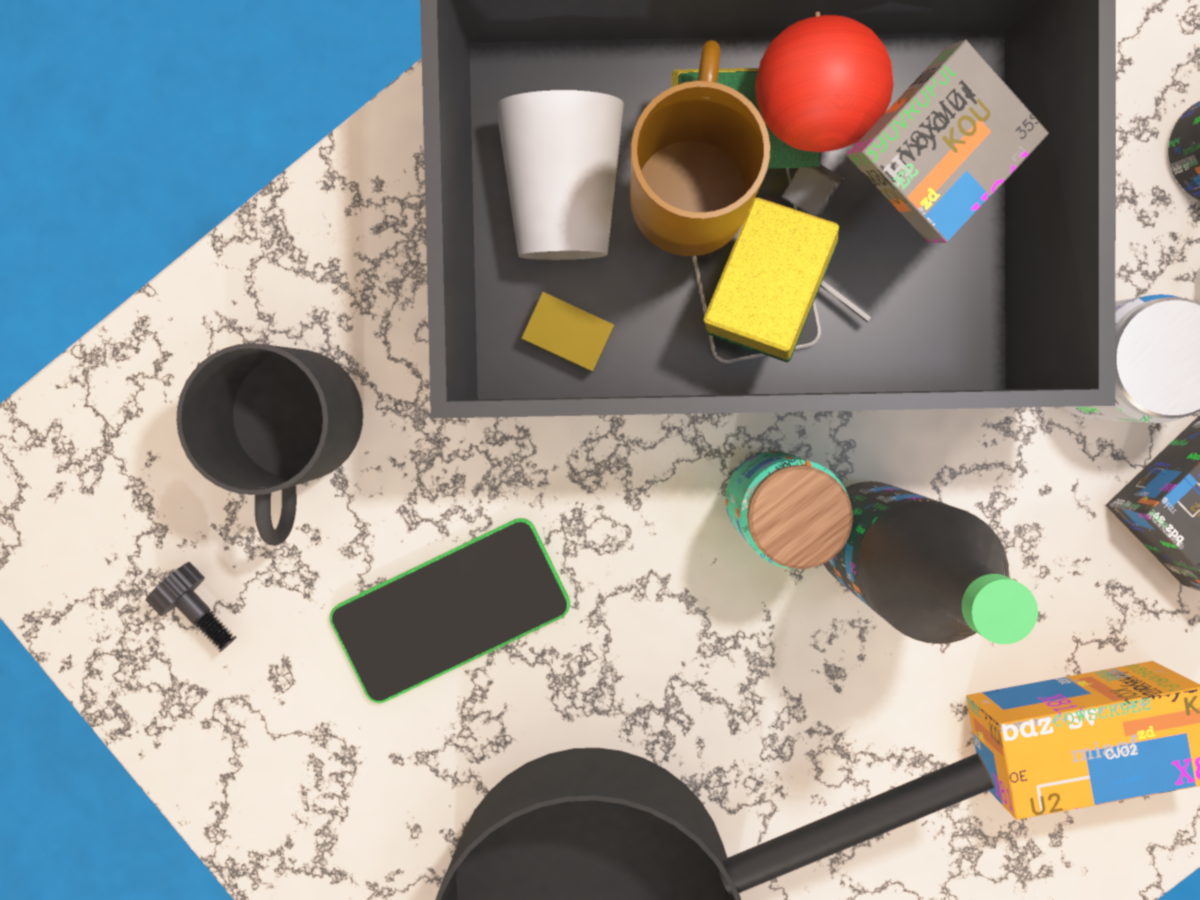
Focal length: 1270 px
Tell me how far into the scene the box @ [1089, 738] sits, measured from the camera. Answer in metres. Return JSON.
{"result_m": 0.807}

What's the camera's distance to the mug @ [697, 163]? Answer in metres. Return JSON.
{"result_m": 0.779}

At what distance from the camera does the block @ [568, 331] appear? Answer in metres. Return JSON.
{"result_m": 0.848}

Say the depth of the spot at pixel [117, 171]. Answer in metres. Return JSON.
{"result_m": 1.558}

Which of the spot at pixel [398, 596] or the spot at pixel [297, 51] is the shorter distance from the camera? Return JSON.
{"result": "spot at pixel [398, 596]"}

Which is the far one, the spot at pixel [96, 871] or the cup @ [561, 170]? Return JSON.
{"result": "spot at pixel [96, 871]"}

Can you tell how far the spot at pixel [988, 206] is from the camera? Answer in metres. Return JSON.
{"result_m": 0.866}

